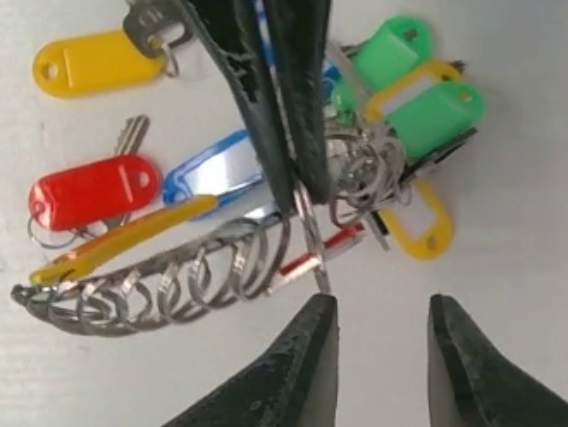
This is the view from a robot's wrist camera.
The yellow-tagged key at column 92, row 62 is approximately 2.2 centimetres in width.
The estimated width of the red-tagged key at column 92, row 191 is 2.2 centimetres.
The distance between the lens and the yellow-tagged key at column 92, row 62 is 28.0 centimetres.
